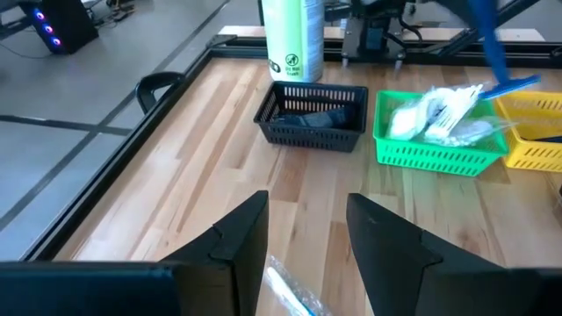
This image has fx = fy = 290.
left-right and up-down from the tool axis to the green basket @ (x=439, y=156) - right 0.187 metres / down 0.062 metres
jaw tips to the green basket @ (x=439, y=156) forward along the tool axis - 0.241 metres
